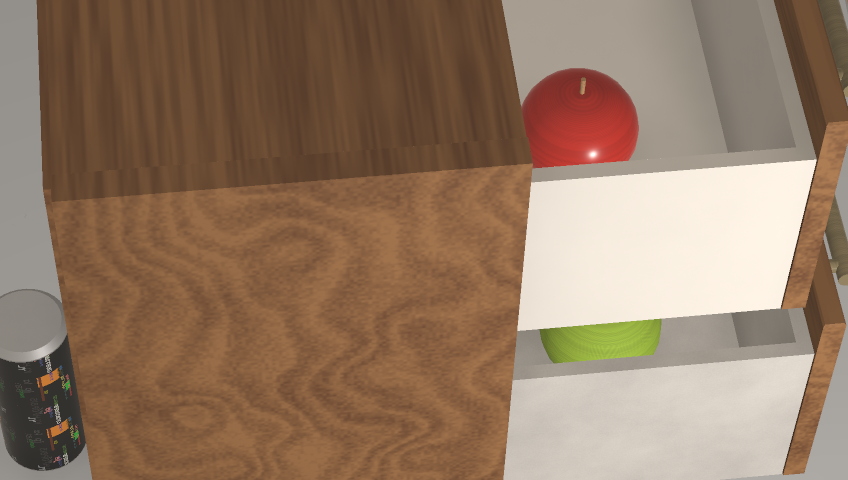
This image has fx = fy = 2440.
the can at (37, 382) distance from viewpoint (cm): 147
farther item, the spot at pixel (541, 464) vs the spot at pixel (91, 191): spot at pixel (541, 464)
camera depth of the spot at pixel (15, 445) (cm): 153
